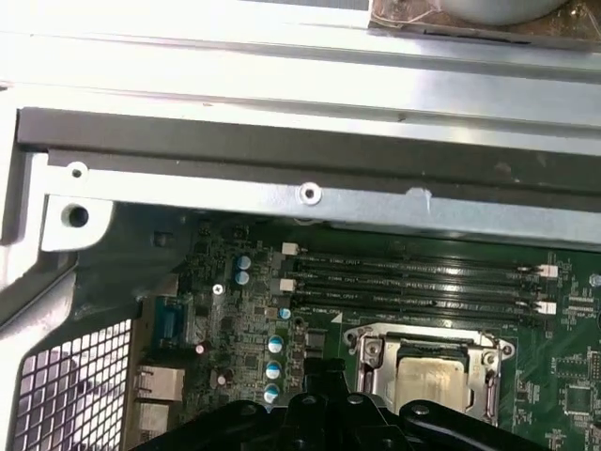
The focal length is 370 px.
If you stretched a string from the spot at pixel (285, 52) straight to the cpu at (433, 381), how long would it be?
[A] 23.4 centimetres
[B] 16.7 centimetres
Answer: [A]
Is the spot at pixel (285, 52) in front of the cpu at (433, 381), as seen from the camera?
[A] Yes
[B] No
Answer: [B]
Estimate depth: the spot at pixel (542, 311).
[A] 20.6 centimetres
[B] 11.6 centimetres
[C] 36.8 centimetres
[D] 6.5 centimetres
Answer: [A]
Let me know how far beyond the spot at pixel (359, 186) the spot at pixel (440, 349) sits along the viewing direction.
[A] 20.1 centimetres
[B] 9.7 centimetres
[C] 13.9 centimetres
[D] 29.1 centimetres
Answer: [C]
